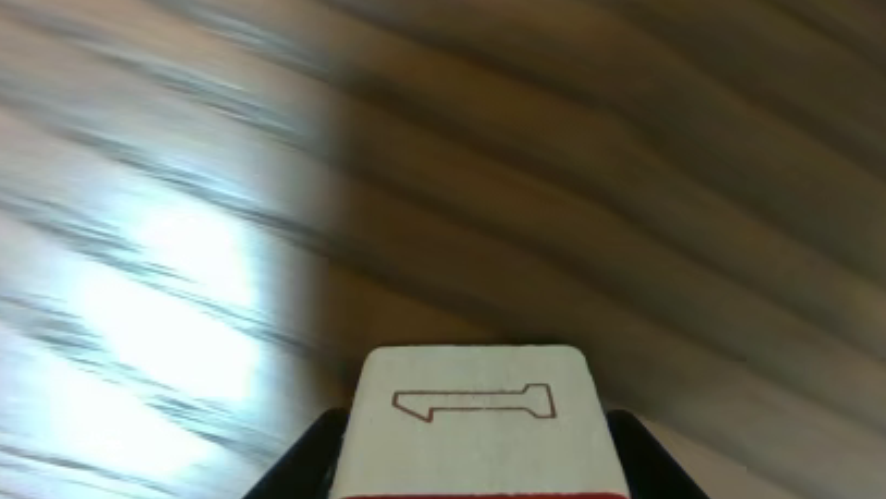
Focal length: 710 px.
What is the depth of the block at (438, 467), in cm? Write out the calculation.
Actual size ~ 3.0 cm
Edge pixels: (338, 467), (619, 467)
Size in pixels = 619 - 338 = 281 px
Depth = focal length * actual size / size in pixels = 710 * 3.0 / 281 = 7.6 cm
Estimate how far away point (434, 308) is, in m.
0.096
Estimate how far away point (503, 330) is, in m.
0.097
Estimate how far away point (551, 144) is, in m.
0.091
